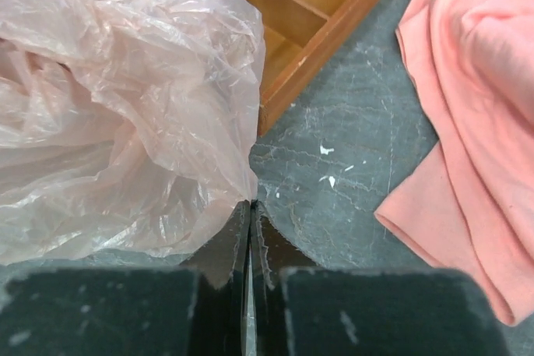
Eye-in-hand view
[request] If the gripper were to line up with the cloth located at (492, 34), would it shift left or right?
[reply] Should be right.
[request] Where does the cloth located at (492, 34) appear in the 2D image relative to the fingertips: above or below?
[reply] The cloth located at (492, 34) appears above the fingertips in the 2D image.
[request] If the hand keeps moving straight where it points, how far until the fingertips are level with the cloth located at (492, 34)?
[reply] About 14.7 cm.
